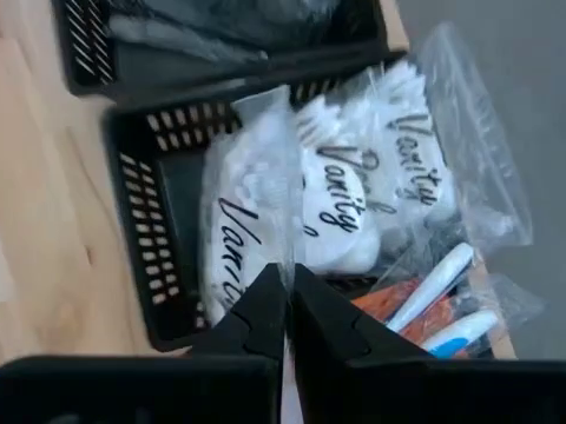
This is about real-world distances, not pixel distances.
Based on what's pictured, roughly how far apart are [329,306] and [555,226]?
4.682 feet

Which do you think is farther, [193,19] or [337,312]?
[193,19]

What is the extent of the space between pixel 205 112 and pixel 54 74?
105mm

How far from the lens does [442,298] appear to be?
16.9 centimetres

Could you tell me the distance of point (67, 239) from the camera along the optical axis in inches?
8.17

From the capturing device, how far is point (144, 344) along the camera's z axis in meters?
0.209

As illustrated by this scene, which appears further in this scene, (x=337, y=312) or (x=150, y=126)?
(x=150, y=126)

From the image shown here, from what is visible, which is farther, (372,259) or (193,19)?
(193,19)

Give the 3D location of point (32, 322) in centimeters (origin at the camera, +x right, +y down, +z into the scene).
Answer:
(-13.9, 6.2, 20.0)

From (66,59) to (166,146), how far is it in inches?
2.51

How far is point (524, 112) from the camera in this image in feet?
4.131

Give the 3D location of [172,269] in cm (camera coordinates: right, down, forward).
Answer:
(-5.9, 3.1, 20.2)

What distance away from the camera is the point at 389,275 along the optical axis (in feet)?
0.576

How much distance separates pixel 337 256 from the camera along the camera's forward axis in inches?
7.06

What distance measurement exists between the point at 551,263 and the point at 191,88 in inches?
53.80

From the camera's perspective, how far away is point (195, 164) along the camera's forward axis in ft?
0.729

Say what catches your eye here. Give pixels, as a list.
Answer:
- sachet [255,224]

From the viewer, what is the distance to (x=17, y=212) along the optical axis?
0.204 meters
